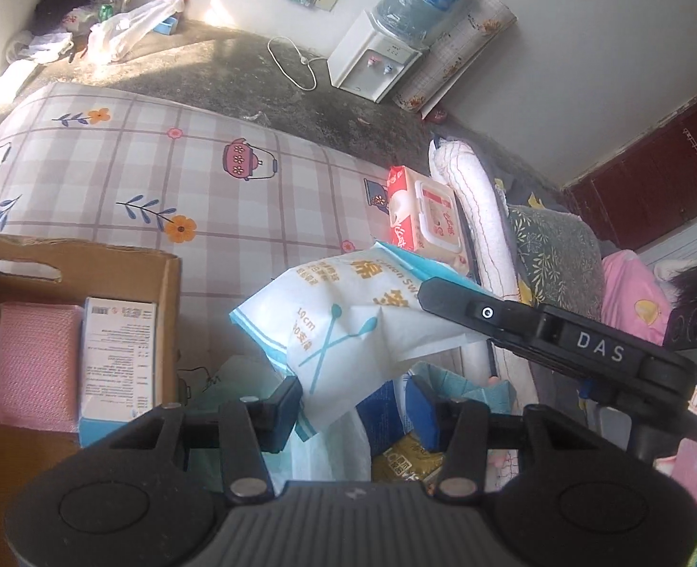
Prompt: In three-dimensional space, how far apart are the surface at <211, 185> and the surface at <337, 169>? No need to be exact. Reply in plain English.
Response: The direct distance between the surface at <211, 185> and the surface at <337, 169> works out to 8 inches.

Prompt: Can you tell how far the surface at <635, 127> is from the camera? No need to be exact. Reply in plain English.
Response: From where the picture was taken, the surface at <635, 127> is about 74 inches away.

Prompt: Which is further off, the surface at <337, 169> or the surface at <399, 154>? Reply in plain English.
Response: In this photo, of the surface at <337, 169> and the surface at <399, 154>, the more distant one is the surface at <399, 154>.

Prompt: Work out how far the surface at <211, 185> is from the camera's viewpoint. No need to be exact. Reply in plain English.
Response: From the lens, the surface at <211, 185> is about 16 inches away.

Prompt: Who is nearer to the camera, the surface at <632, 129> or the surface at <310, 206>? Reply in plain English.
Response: Comparing how far the surface at <632, 129> and the surface at <310, 206> are from the camera, the nearer is the surface at <310, 206>.

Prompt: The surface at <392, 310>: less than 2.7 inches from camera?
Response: no

